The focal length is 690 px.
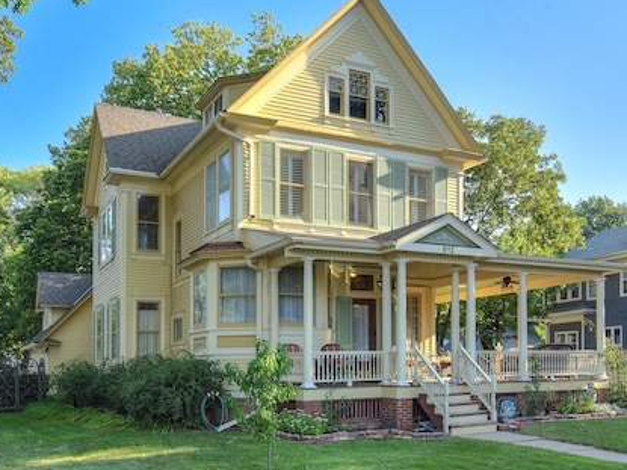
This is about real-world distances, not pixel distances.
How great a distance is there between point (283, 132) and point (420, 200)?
4170mm

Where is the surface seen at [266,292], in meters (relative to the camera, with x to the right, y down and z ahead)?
(-1.05, 1.28, 15.48)

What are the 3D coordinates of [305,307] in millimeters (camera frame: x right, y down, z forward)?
(-150, 1442, 13772)

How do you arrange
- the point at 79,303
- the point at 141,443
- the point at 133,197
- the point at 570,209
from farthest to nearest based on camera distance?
the point at 570,209 > the point at 79,303 > the point at 133,197 > the point at 141,443

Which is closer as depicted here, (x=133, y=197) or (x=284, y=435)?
(x=284, y=435)

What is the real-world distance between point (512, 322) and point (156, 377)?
19.7m

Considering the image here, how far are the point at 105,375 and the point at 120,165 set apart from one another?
231 inches

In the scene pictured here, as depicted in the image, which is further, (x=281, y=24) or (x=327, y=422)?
(x=281, y=24)

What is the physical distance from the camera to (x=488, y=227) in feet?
99.1

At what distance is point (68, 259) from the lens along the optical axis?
31756mm

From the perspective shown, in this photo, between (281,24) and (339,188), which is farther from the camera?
(281,24)

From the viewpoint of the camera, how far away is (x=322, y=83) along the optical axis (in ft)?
56.0

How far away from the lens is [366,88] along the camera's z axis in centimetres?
1778

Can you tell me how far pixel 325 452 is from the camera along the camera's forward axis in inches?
429

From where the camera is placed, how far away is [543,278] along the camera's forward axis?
64.1 feet

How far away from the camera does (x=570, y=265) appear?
17420 mm

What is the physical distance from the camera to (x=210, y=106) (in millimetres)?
19051

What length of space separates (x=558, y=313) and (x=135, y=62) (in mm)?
24758

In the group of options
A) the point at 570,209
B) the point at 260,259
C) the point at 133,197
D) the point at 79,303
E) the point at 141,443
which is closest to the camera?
the point at 141,443

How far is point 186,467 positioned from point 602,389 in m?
12.0

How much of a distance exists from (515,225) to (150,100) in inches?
684

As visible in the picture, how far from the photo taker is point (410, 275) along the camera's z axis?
59.3ft

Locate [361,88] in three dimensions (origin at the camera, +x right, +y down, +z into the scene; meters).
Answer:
(1.23, -3.73, 17.71)
